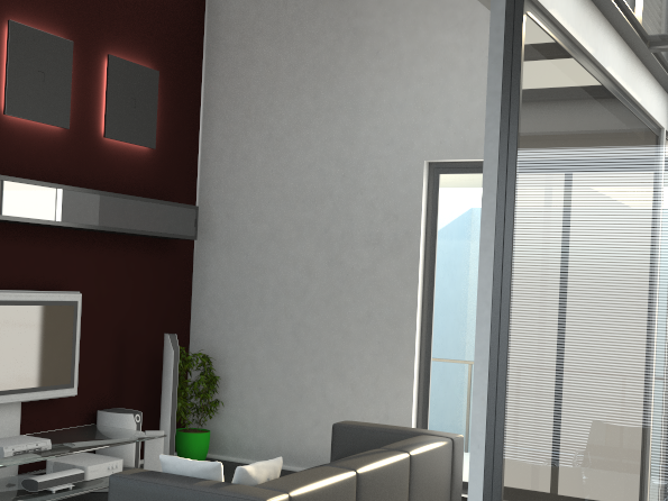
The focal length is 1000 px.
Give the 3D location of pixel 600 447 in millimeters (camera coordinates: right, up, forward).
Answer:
(817, -607, 3099)

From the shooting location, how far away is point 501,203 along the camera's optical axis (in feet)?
10.7

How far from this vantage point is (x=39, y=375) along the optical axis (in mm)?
7174

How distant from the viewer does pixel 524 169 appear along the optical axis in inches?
128

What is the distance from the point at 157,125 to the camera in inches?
343

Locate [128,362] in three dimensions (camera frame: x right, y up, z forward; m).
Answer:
(-1.76, -0.96, 8.41)

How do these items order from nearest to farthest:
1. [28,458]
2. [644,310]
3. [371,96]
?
[644,310] < [28,458] < [371,96]

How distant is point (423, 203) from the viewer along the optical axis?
8.30m

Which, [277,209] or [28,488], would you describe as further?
[277,209]

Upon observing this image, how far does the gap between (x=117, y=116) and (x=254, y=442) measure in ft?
10.2

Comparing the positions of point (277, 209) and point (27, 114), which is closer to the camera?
point (27, 114)

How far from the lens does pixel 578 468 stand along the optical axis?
3123 mm

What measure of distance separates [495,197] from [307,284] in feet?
18.1

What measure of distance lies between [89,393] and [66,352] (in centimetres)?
66

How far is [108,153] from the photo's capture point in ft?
26.6

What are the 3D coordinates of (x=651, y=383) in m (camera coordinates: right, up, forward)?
(0.95, -0.40, 3.04)

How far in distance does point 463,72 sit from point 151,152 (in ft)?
8.98

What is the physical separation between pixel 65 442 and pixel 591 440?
4.82 metres

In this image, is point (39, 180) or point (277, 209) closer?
point (39, 180)

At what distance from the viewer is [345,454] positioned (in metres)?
7.01

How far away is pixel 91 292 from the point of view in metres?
7.97

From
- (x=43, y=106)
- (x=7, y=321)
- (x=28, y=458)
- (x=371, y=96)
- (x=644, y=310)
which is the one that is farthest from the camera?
(x=371, y=96)

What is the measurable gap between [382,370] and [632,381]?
17.6ft
